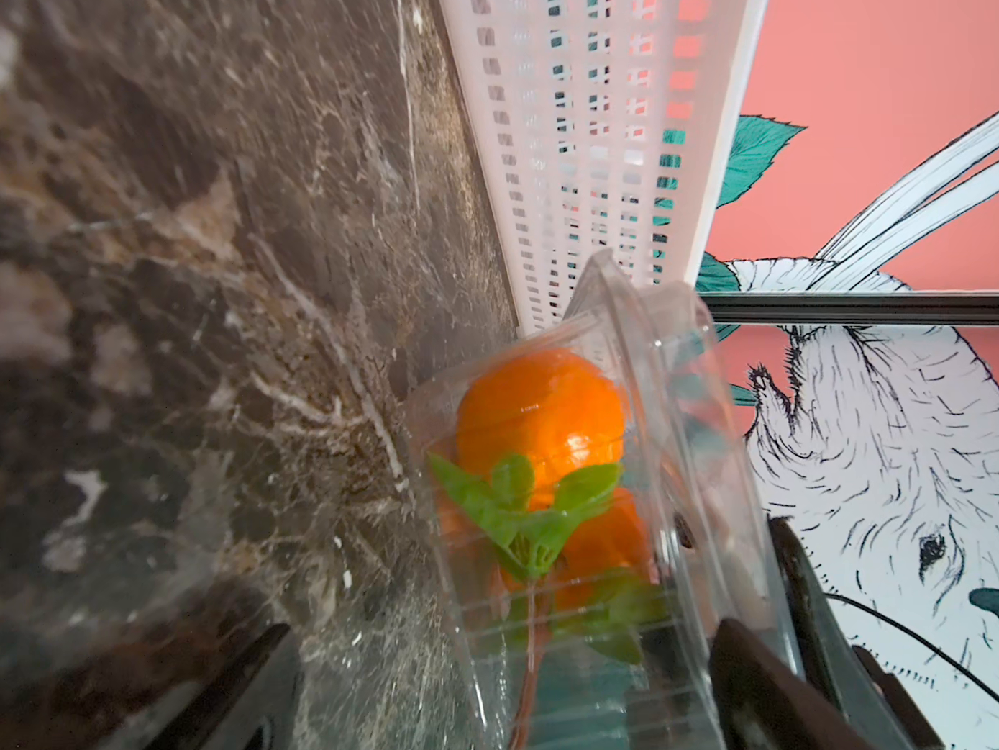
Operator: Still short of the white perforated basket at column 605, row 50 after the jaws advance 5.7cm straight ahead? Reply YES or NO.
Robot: YES
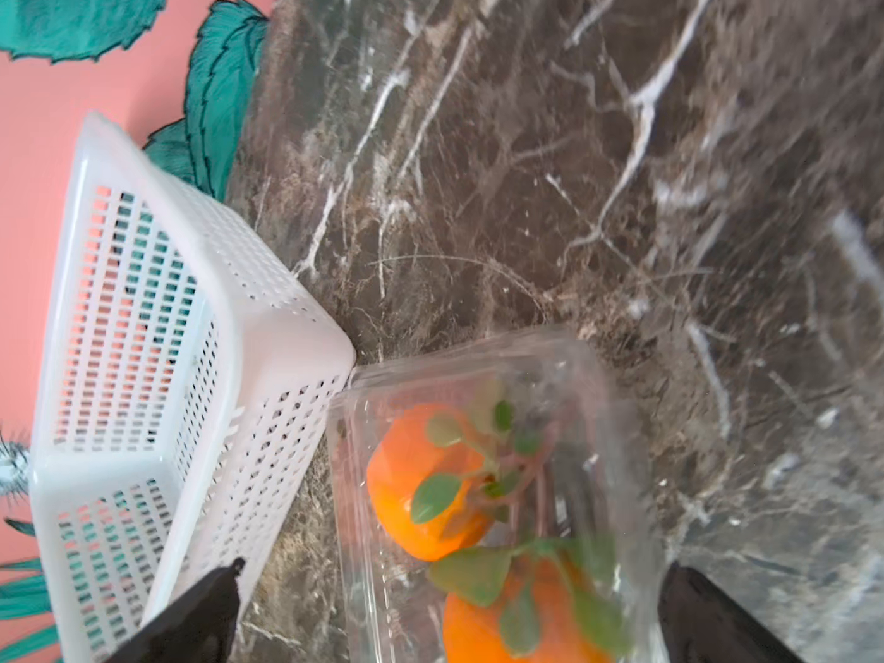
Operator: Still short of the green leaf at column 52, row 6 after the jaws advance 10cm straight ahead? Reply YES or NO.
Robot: YES
